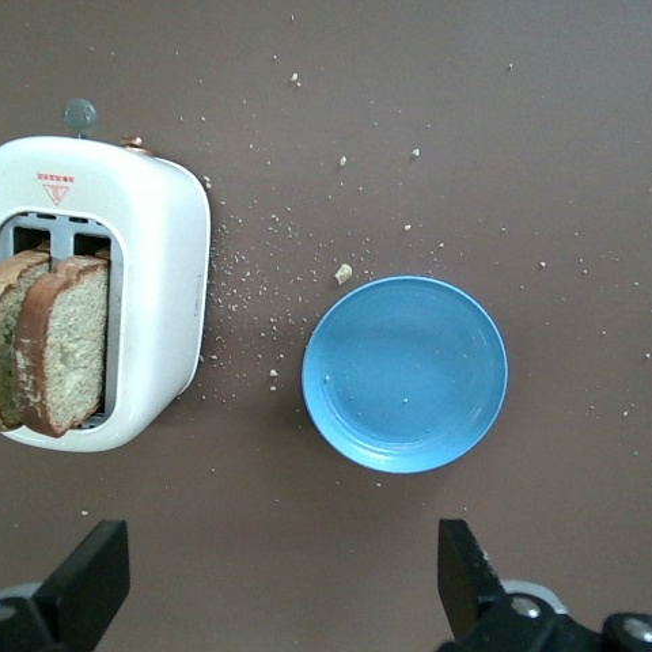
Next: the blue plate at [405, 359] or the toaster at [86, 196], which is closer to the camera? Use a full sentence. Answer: In the depth comparison of the blue plate at [405, 359] and the toaster at [86, 196], the closer one is the toaster.
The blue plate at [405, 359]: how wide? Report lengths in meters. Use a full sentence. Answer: In reality, the blue plate at [405, 359] is 0.196 meters wide.
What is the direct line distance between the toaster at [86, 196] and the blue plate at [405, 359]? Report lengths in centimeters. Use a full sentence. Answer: Going straight from the toaster at [86, 196] to the blue plate at [405, 359] covers 32.0 centimeters.
